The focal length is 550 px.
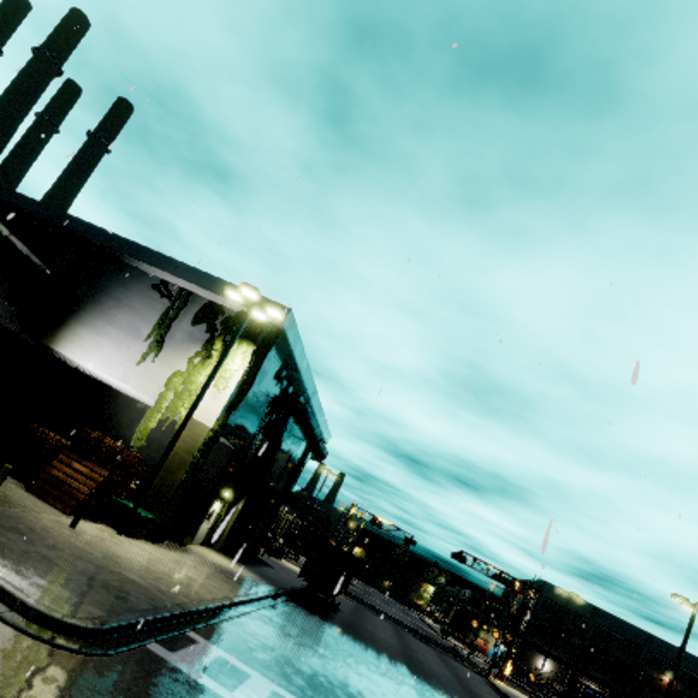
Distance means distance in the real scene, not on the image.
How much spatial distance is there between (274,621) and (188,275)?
47.0ft

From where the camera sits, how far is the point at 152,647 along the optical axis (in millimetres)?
9796

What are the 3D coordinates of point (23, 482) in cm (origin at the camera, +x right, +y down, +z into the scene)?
(-1184, 484, 1839)

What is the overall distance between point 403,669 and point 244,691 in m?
17.7

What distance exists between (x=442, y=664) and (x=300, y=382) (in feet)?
80.2

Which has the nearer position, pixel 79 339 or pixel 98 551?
pixel 98 551

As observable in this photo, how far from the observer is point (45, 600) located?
27.4ft

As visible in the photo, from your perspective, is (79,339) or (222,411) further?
(79,339)

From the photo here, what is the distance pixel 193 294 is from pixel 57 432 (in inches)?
404

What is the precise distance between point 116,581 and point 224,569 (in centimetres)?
1235

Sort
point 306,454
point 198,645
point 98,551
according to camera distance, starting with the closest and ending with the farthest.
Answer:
point 198,645
point 98,551
point 306,454

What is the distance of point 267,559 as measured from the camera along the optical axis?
42.0m

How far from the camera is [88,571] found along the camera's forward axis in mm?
11419

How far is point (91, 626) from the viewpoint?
831 cm

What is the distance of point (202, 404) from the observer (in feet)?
70.3

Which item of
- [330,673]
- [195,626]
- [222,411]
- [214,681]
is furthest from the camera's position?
[222,411]

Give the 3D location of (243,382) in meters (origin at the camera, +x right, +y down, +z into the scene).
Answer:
(-4.46, 1.46, 22.23)

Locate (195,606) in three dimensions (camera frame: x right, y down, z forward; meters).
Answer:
(-4.11, 6.82, 13.61)

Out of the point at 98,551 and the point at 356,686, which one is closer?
the point at 98,551

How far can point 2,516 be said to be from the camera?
1198cm

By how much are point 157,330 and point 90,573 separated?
44.3ft

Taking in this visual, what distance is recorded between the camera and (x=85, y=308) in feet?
78.6

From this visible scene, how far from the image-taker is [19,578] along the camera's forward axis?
8707 millimetres
